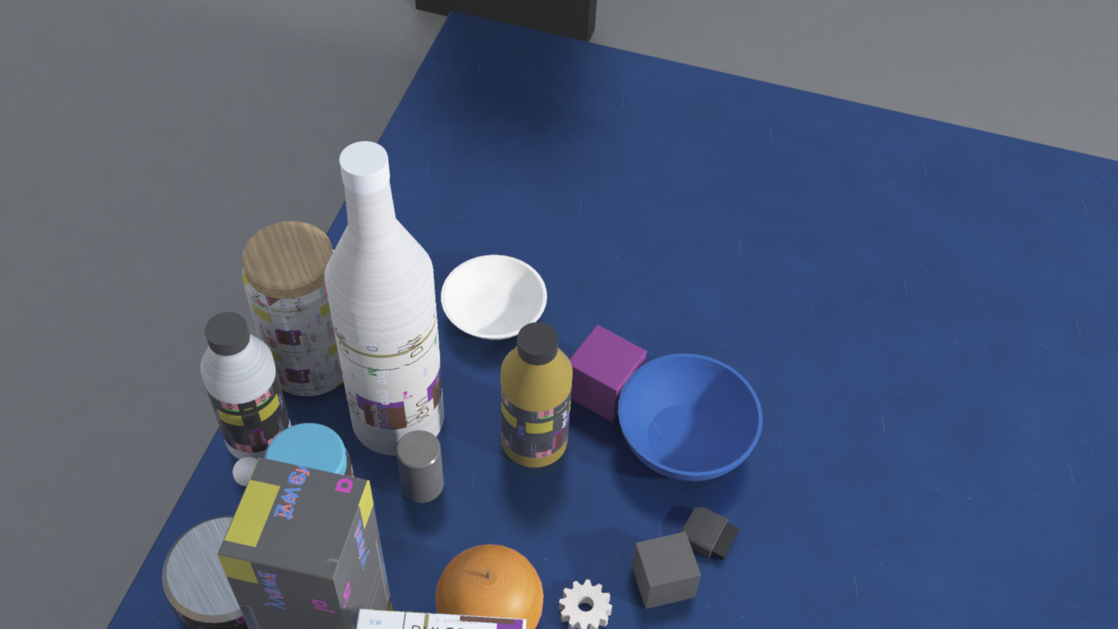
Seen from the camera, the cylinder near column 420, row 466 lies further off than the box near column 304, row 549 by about 20 cm.
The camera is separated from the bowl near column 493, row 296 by 108 cm.
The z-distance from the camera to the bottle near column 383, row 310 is 84 cm.
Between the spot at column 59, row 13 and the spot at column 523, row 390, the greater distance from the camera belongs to the spot at column 59, row 13.
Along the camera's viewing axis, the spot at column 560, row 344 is 106 cm out.
